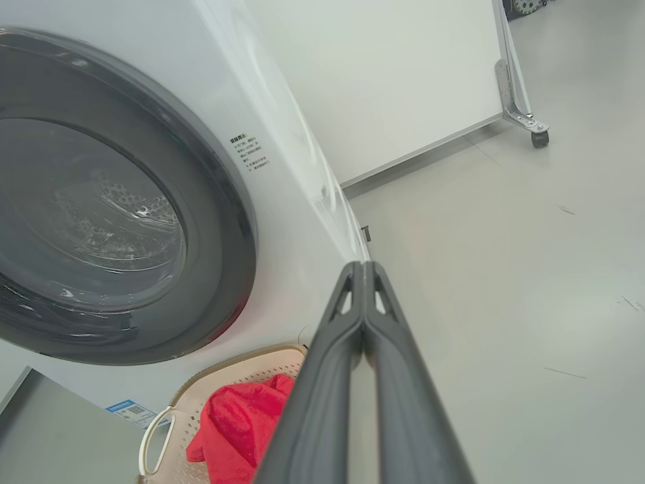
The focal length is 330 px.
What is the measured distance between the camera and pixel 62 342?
1.704 ft

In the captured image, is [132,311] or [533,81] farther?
[533,81]

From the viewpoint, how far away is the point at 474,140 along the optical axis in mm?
1135

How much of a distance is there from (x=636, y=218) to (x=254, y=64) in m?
0.740

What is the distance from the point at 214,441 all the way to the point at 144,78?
0.487 meters

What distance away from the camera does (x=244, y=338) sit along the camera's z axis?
590 millimetres

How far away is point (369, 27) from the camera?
2.961 feet

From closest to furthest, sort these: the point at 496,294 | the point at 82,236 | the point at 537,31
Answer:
the point at 82,236 < the point at 496,294 < the point at 537,31

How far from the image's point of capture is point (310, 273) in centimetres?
52.9

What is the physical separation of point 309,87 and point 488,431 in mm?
942

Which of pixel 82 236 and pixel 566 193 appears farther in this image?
pixel 566 193

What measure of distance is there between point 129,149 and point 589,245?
76.8 cm

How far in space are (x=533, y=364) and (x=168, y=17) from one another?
25.83 inches

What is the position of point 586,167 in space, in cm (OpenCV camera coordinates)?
(65.0, -18.8, 76.4)

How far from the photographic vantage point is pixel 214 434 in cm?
48.2

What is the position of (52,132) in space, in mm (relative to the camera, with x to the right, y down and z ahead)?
(-313, -126, 405)

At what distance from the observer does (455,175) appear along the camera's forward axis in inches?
40.60

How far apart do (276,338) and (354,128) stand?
2.340 feet

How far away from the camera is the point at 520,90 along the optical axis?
1.002 meters

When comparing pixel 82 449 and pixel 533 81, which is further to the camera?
pixel 533 81

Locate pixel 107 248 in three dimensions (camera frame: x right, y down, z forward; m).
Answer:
(-0.325, 0.010, 0.519)

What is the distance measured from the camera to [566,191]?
2.409ft

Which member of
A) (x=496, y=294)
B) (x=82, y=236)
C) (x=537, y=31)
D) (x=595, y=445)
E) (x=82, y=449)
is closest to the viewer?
(x=595, y=445)
